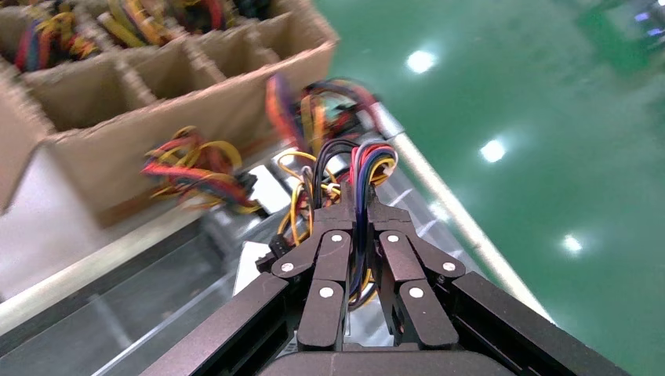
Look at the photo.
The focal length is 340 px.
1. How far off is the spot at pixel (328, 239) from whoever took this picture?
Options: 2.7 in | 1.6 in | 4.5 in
4.5 in
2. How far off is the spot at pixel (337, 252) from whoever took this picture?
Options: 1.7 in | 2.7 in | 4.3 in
4.3 in
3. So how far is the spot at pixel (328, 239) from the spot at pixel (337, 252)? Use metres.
0.008 m.
